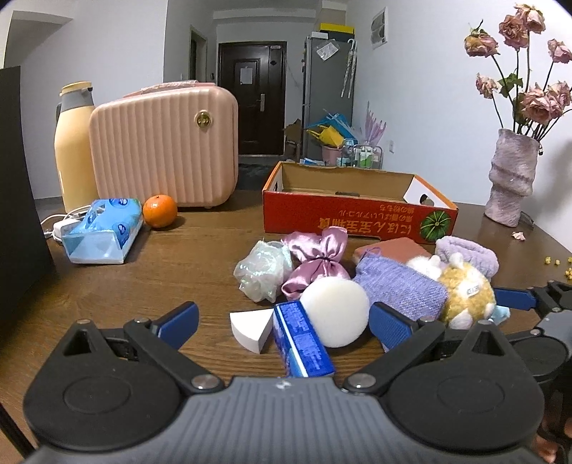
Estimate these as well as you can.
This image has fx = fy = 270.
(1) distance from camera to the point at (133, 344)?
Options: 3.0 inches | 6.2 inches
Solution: 3.0 inches
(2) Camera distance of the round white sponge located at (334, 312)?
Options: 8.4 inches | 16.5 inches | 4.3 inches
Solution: 8.4 inches
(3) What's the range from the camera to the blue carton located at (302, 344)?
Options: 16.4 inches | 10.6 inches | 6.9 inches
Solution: 6.9 inches
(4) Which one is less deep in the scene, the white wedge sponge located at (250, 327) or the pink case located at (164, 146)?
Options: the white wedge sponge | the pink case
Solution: the white wedge sponge
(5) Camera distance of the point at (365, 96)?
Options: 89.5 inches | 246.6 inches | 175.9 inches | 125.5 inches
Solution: 89.5 inches
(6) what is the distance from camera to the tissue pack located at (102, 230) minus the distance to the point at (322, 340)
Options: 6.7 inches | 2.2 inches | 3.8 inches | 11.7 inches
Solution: 3.8 inches
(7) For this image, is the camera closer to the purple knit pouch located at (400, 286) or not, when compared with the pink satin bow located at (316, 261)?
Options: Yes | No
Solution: Yes
